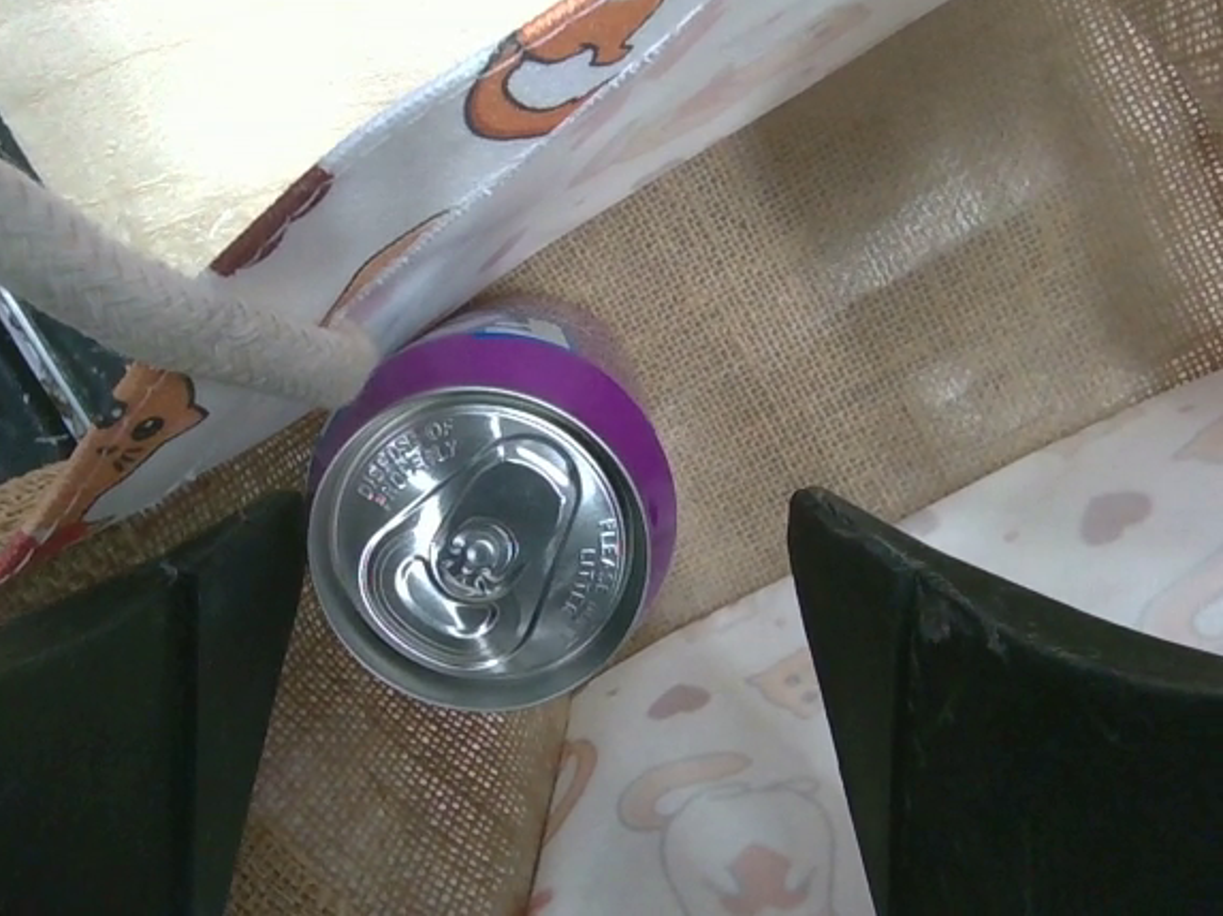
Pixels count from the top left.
As the crow flies, the purple beverage can @ (494, 511) to the canvas bag @ (940, 263) is 16.0 cm.
Side to side, the width of the purple beverage can @ (494, 511) is about 5.8 cm.
The purple beverage can @ (494, 511) is at a depth of 12.7 cm.
